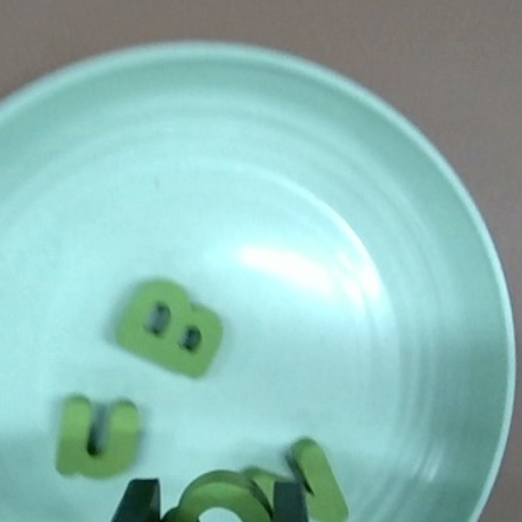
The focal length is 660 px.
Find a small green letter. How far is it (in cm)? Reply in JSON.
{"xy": [170, 330], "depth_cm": 19.9}
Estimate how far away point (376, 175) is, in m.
0.21
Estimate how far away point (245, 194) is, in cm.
20.9
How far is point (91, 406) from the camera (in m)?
0.20
